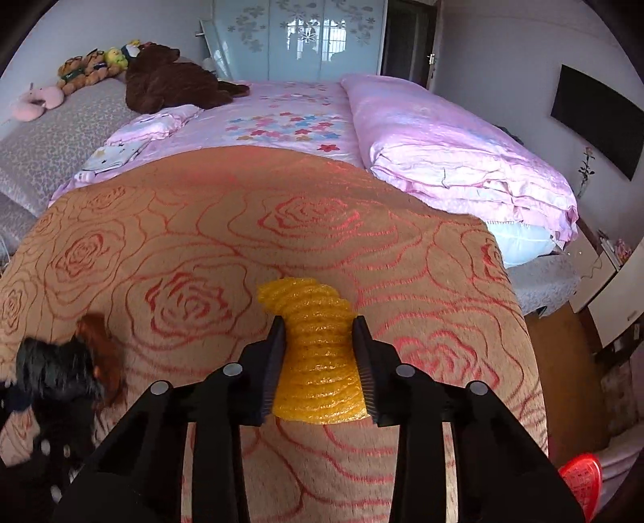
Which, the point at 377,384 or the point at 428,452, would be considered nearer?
the point at 428,452

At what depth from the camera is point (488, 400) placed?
0.055m

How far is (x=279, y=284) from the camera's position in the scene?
126 mm

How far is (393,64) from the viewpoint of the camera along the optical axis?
246.5 cm

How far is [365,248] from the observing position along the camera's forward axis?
180 mm

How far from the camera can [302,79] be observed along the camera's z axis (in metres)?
2.611

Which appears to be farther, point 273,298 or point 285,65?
point 285,65

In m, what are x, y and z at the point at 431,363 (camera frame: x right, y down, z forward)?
(0.064, 0.056, 0.123)

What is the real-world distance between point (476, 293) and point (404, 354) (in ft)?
0.270

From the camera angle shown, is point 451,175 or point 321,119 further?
point 321,119

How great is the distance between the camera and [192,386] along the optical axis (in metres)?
0.071

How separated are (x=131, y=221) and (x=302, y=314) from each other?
19.6cm

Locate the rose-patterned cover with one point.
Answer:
[201,249]

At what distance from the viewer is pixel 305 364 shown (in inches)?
4.04

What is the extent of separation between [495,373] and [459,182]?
0.477 metres

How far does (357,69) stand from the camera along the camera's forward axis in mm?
2469

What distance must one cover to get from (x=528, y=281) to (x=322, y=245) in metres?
0.794

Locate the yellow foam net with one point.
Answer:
(317, 353)

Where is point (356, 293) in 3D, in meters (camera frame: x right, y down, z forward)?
(0.023, 0.018, 0.153)
